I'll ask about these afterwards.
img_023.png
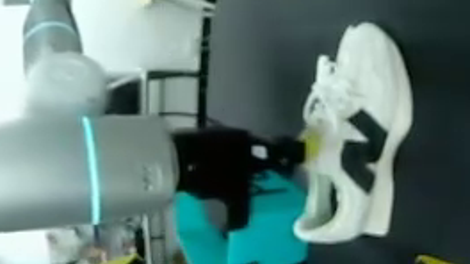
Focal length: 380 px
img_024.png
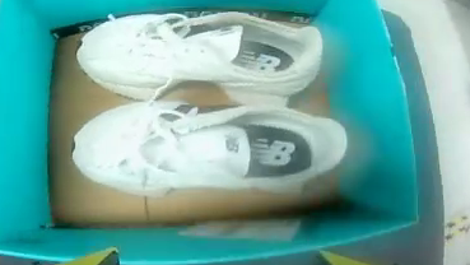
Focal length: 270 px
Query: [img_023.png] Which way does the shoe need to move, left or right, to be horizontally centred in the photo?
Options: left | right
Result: left
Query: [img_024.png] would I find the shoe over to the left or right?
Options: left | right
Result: left
